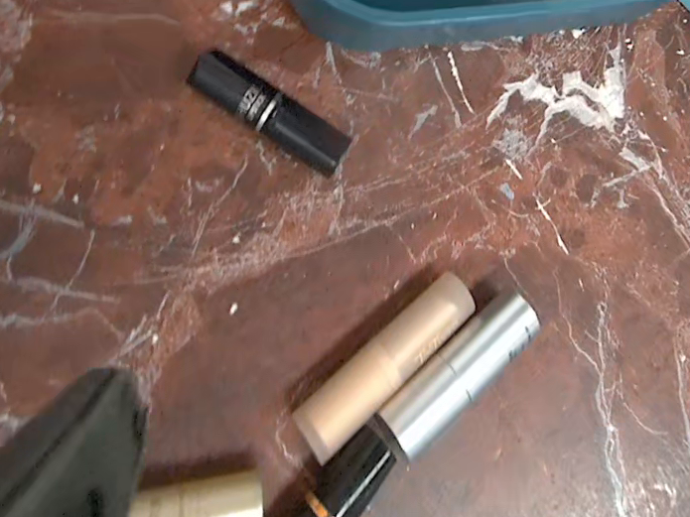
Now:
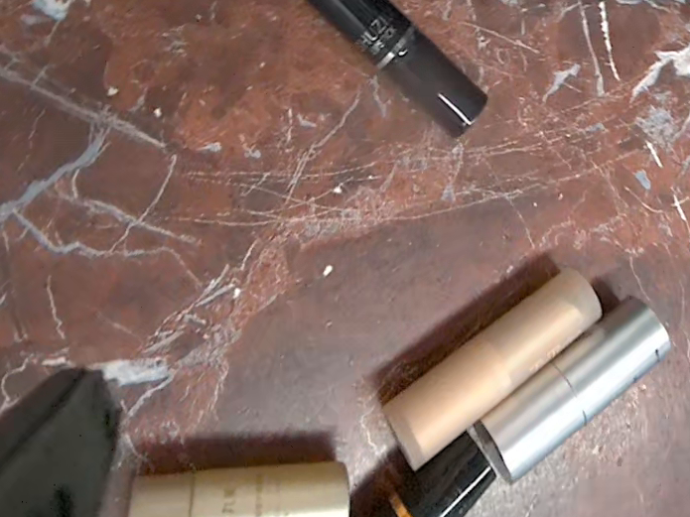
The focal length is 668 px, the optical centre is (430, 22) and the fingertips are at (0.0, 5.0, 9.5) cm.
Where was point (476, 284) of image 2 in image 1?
[367, 301]
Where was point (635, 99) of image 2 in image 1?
[490, 126]
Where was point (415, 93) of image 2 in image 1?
[294, 149]
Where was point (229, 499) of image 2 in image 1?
[155, 511]
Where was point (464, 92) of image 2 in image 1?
[328, 139]
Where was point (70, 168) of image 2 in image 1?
[5, 254]
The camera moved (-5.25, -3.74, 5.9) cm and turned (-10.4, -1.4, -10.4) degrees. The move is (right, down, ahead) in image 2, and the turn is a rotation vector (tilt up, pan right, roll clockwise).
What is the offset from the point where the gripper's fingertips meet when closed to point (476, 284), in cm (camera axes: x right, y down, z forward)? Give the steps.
Same point in image 1: (367, 301)
Lens distortion: small
Corrected for the turn = (367, 301) rotated by (10.4, 1.4, 10.4) degrees = (350, 154)
Disparity in y = 154 - 284 = -130 px
Pixels from centre = 154 - 22 = 132 px
Depth = (focal length * move down - pixels from centre * move ahead) / disparity = (668 * (-3.74) - 132 * 5.9) / (-130) = (-2498.32 - 778.8) / (-130) = -3277.12 / (-130) = 25.2 cm
Right of the camera ~ 1.7 cm
Down from the camera ~ 9.3 cm
Offset = (right, down, depth) - fingertips = (1.7, 9.3, 25.2) - (0.0, 5.0, 9.5) = (1.7, 4.3, 15.7) cm
Between the fingers? no
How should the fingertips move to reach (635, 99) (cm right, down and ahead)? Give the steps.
Same point in image 1: (490, 126)
Lens distortion: small
Corrected for the turn = (490, 126) rotated by (10.4, 1.4, 10.4) degrees = (497, 15)
Disparity in x = 497 - 635 = -138 px
Pixels from centre = 497 - 430 = 67 px
Depth = (focal length * move right - pixels from centre * move ahead) / disparity = (668 * (-5.25) - 67 * 5.9) / (-138) = (-3507 - 395.3) / (-138) = -3902.3 / (-138) = 28.3 cm
Right of the camera ~ 8.7 cm
Down from the camera ~ 3.1 cm
Offset = (right, down, depth) - fingertips = (8.7, 3.1, 28.3) - (0.0, 5.0, 9.5) = (8.7, -1.9, 18.8) cm
Between the fingers? no
